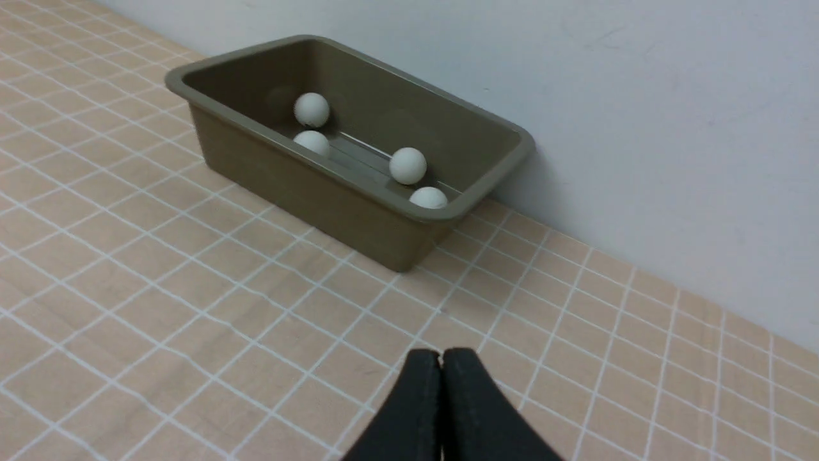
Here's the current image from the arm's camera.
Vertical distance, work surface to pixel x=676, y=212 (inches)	3.0
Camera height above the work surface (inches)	13.2
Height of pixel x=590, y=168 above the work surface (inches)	3.2
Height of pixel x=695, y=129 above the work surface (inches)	6.3
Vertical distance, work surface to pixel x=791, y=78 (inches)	9.0
